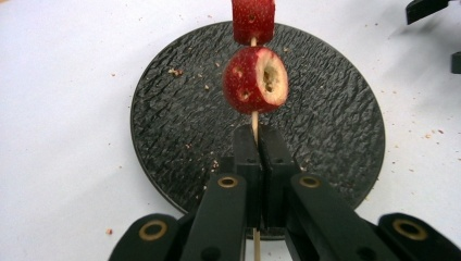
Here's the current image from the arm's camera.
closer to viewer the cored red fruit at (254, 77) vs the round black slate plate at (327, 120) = The cored red fruit.
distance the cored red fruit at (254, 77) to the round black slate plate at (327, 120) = 14 cm.
